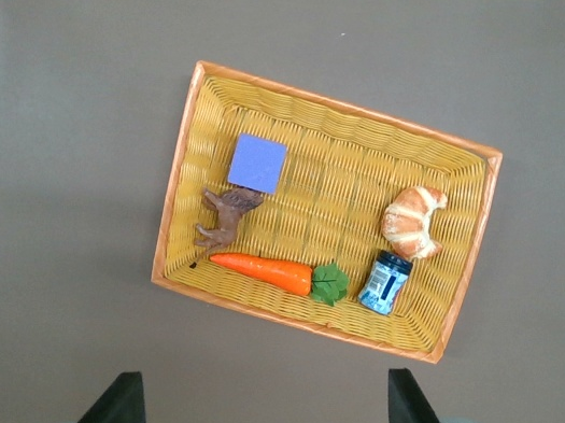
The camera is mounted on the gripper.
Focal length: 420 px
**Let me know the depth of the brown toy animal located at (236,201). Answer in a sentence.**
The camera is separated from the brown toy animal located at (236,201) by 548 mm.

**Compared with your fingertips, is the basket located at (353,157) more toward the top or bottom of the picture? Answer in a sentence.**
The basket located at (353,157) is nearer the top of the picture than the fingertips.

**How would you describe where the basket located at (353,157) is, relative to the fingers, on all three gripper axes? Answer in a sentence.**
I can touch the basket with my fingertips by moving 94 mm right, 103 mm up and 418 mm forward.

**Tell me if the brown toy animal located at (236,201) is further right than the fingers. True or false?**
false

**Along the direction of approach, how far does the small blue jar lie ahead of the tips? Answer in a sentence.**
In the pointing direction, the distance still to close between the jaws and the small blue jar is 378 mm.

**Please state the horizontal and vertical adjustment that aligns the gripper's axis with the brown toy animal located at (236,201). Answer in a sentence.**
The in-plane displacement from the gripper axis to the brown toy animal located at (236,201) amounts to 63 mm left and 44 mm up.

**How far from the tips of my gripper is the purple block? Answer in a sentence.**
The distance from the fingertips to the purple block is 376 mm.

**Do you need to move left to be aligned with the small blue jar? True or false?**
false

